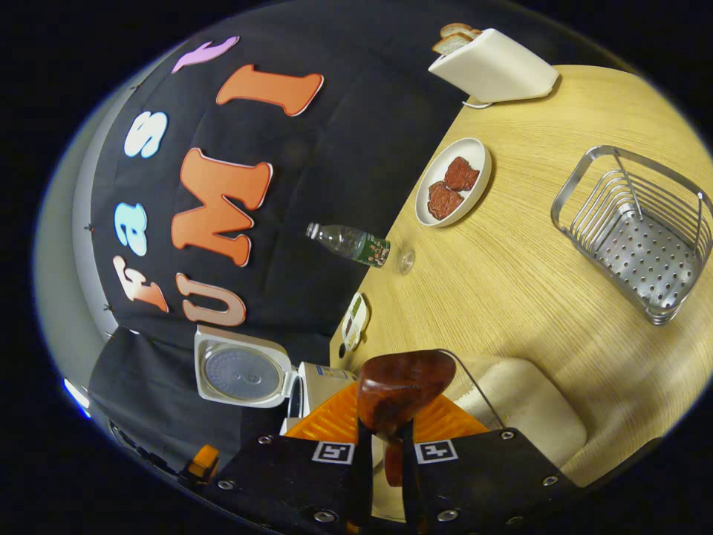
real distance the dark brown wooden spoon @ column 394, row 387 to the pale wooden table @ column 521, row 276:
22.1cm
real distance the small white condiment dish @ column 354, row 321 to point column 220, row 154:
65.6cm
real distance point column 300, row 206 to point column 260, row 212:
11.7cm
